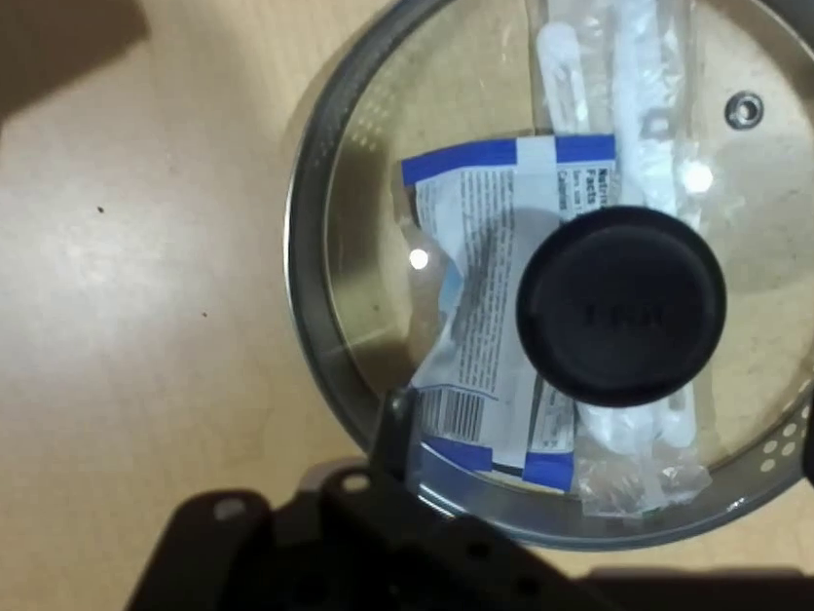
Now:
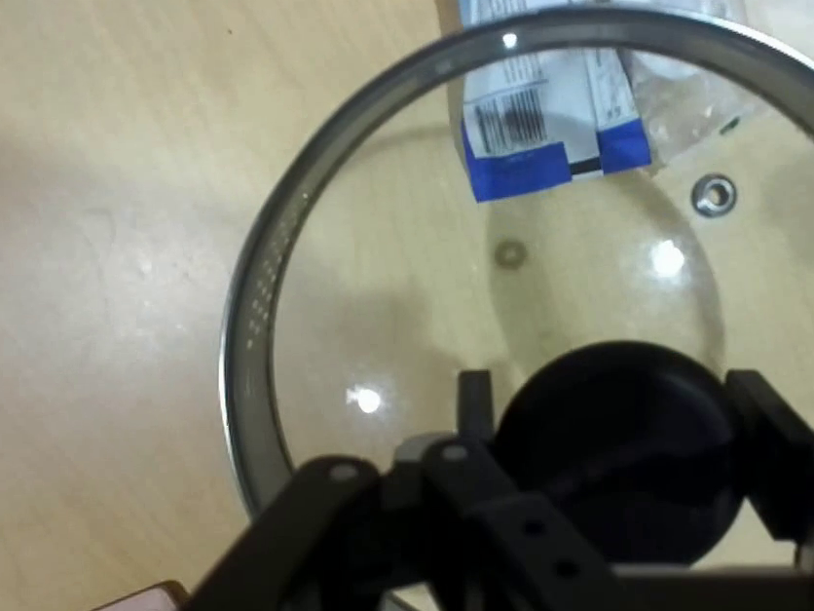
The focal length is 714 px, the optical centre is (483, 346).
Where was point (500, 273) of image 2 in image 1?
hidden
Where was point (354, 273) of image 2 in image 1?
hidden
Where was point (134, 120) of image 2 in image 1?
[86, 373]
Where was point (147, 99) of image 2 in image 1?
[103, 358]
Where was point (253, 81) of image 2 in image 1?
[221, 363]
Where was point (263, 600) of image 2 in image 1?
on the gripper
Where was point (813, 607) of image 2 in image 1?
on the gripper
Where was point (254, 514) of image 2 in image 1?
on the gripper
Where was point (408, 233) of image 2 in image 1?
hidden
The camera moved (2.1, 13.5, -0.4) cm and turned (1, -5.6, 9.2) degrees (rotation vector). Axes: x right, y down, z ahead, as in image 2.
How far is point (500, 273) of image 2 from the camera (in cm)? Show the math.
Same point in image 1: hidden, so can't triangulate
Depth ≈ 30.9 cm
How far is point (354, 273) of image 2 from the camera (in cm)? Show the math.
Same point in image 1: hidden, so can't triangulate
Depth ≈ 31.4 cm
